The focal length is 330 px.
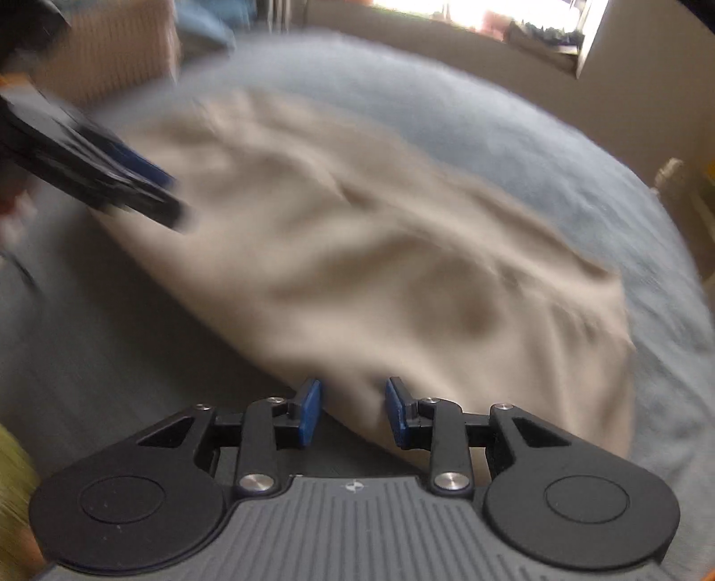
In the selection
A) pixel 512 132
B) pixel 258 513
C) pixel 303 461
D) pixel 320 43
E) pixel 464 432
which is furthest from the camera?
pixel 320 43

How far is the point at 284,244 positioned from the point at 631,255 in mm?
440

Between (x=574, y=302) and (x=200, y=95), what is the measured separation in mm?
541

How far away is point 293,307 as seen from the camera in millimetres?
181

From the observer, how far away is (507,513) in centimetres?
4.6

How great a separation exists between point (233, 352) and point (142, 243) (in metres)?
0.104

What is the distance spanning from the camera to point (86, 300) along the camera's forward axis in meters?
0.177

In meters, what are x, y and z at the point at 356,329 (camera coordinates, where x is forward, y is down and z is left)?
(0.181, 0.012, 0.000)

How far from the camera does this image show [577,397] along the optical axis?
169mm

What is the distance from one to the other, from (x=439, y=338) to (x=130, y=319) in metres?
0.194

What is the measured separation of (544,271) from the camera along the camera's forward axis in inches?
8.68

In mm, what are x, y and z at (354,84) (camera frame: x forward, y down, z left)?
(480, -384, 5)

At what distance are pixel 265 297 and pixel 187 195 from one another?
0.126 metres

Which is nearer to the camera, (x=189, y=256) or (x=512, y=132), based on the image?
(x=189, y=256)

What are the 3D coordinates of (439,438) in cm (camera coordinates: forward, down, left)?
(7.5, 3.2, -2.0)

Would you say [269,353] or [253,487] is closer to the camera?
[253,487]

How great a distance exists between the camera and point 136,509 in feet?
0.136

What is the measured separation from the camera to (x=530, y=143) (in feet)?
1.508

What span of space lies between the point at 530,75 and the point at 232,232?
1514 mm

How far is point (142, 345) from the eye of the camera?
0.171 metres

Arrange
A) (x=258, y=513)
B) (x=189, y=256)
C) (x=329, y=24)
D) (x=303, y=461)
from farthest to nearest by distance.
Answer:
(x=329, y=24), (x=189, y=256), (x=303, y=461), (x=258, y=513)

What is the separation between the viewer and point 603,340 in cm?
18.8

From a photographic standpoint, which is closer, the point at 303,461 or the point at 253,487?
the point at 253,487
